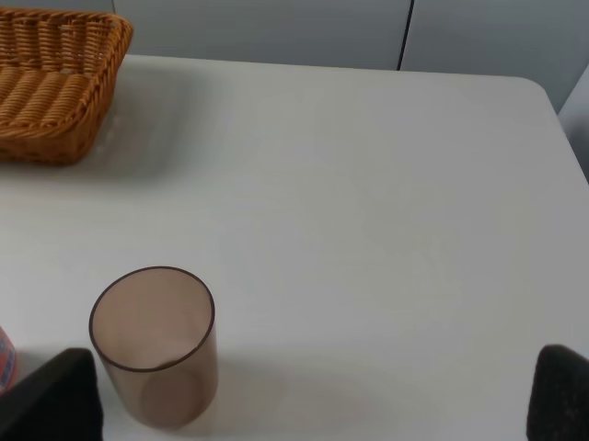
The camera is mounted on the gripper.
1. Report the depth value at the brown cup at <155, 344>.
377mm
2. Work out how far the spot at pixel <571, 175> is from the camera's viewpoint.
545mm
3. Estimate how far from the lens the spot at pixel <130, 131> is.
556mm
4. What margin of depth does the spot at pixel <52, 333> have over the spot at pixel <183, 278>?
78mm
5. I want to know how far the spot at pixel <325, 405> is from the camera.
377mm
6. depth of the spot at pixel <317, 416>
371mm
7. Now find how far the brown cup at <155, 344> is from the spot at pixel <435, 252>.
241mm
